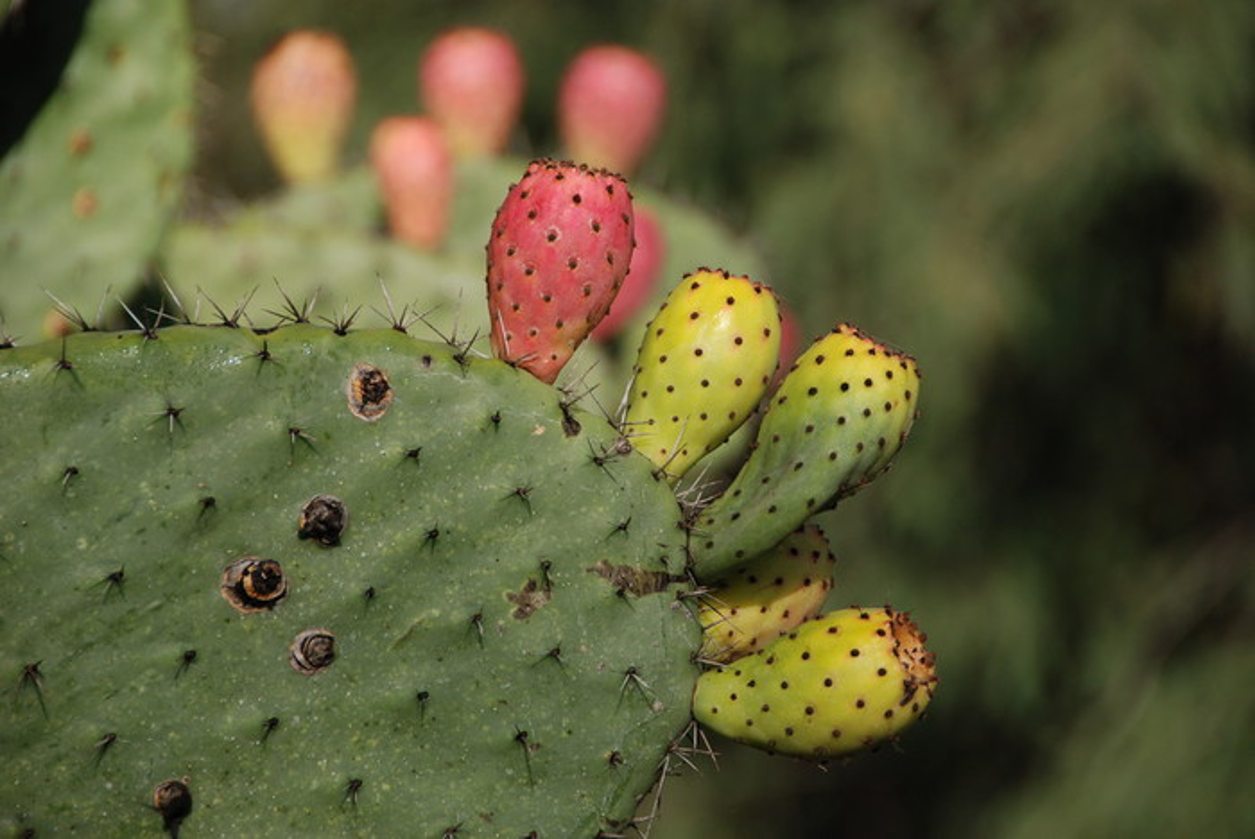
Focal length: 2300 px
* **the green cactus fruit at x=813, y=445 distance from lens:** 64 centimetres
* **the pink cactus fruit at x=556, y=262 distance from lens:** 65 centimetres
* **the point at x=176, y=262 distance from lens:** 97 centimetres
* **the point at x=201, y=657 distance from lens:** 62 centimetres
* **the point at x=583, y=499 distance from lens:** 64 centimetres
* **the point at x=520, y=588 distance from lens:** 64 centimetres
